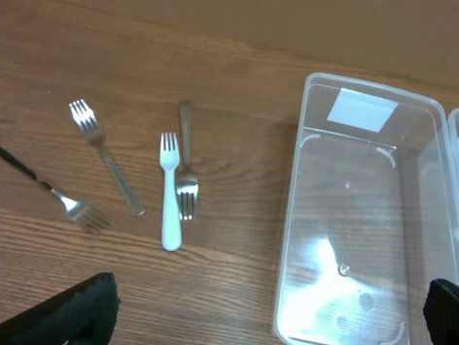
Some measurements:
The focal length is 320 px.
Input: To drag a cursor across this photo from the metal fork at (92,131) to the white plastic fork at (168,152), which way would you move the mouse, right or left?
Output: right
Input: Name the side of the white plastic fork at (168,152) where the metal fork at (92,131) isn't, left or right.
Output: right
